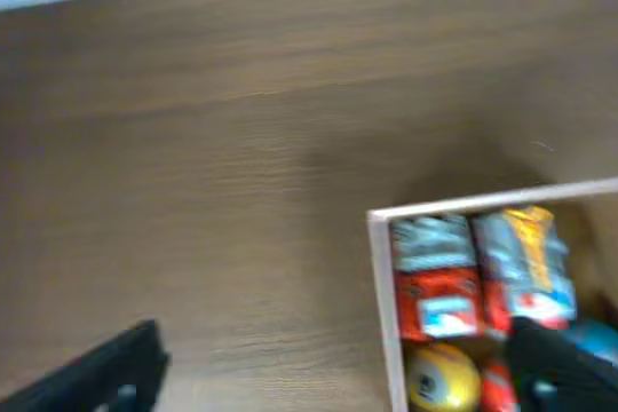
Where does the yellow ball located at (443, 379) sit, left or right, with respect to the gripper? Right
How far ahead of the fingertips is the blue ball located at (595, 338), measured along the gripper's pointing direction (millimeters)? Approx. 141 mm
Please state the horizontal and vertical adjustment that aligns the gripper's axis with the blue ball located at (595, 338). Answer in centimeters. Right 20 cm / down 14 cm
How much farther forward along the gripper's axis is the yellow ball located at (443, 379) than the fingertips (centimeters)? Approx. 13 cm
